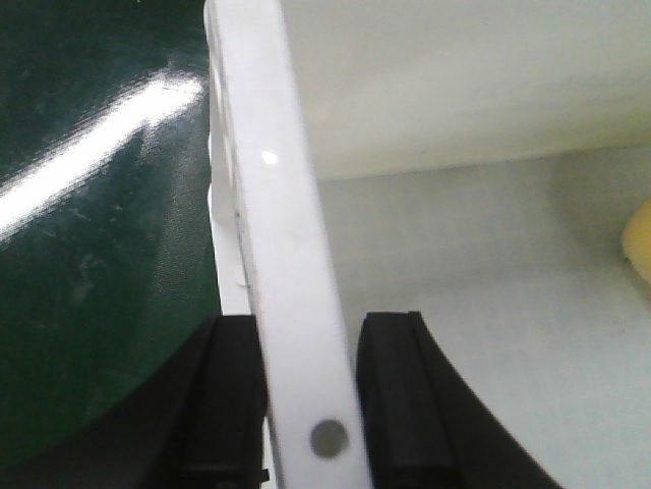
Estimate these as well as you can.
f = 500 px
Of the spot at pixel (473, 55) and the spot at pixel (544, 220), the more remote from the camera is the spot at pixel (544, 220).
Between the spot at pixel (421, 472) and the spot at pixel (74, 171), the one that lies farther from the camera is the spot at pixel (74, 171).
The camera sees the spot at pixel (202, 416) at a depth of 3.2 inches.
